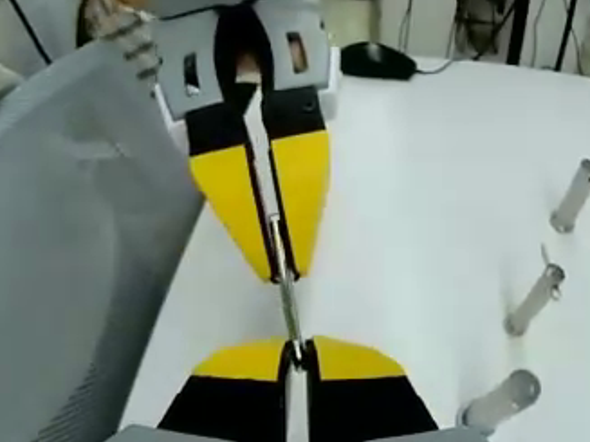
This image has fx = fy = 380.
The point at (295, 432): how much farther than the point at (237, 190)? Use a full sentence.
Depth-wise, the point at (295, 432) exceeds the point at (237, 190) by 6.9 cm.
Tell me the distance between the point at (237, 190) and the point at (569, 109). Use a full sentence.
The distance of the point at (237, 190) from the point at (569, 109) is about 48.4 cm.
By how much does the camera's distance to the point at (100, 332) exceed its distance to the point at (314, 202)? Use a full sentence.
Behind the point at (314, 202), at a greater camera distance, sits the point at (100, 332), by 12.2 cm.
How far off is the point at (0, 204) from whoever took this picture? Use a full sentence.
The camera sees the point at (0, 204) at a depth of 18.7 cm.
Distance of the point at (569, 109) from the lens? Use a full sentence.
The point at (569, 109) lies at roughly 39.4 cm from the camera.
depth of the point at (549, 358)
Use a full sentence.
The camera sees the point at (549, 358) at a depth of 20.1 cm.
